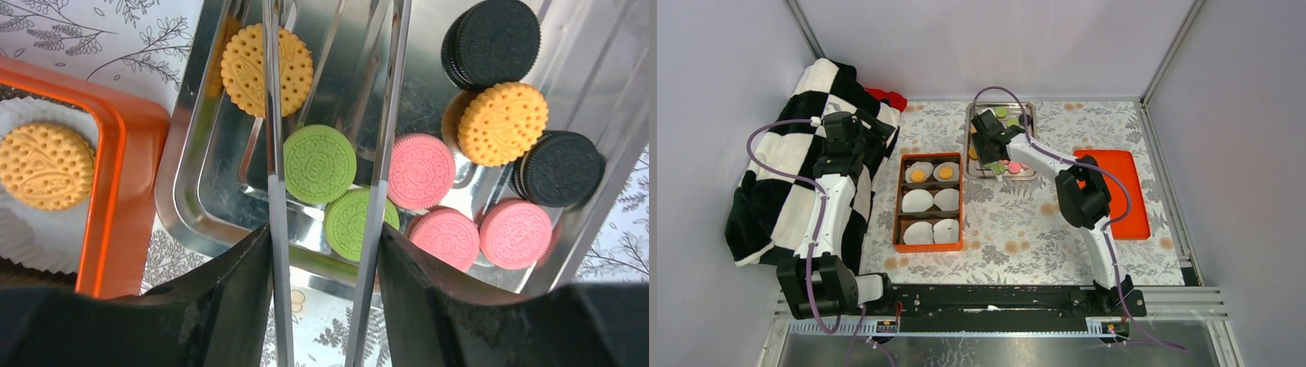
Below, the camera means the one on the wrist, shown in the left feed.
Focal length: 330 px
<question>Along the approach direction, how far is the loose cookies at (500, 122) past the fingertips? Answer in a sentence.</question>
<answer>Along where the gripper points, the separation between its tips and the loose cookies at (500, 122) is 0.058 m.</answer>
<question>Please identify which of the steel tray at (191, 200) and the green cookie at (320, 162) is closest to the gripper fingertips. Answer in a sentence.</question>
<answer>Of the steel tray at (191, 200) and the green cookie at (320, 162), the one closer to the gripper's fingertips is the green cookie.</answer>
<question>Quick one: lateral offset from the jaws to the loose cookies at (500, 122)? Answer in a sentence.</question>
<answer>Lining my fingers up with the loose cookies at (500, 122) takes a sideways move of 0.094 m right.</answer>
